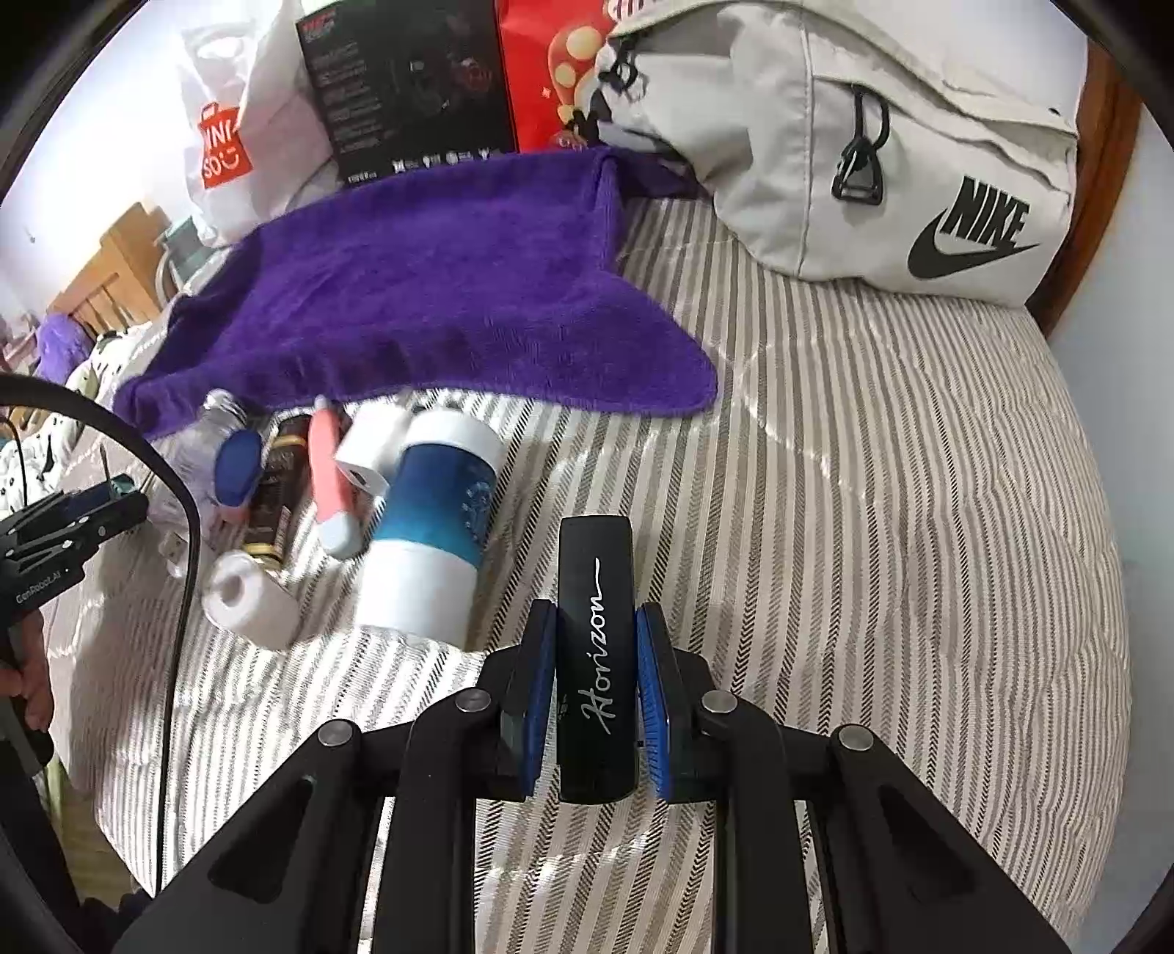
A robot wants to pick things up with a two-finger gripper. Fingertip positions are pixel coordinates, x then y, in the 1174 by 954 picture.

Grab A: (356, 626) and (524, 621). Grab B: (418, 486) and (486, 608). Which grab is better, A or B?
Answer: A

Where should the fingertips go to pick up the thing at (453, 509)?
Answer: [[367, 515], [548, 555]]

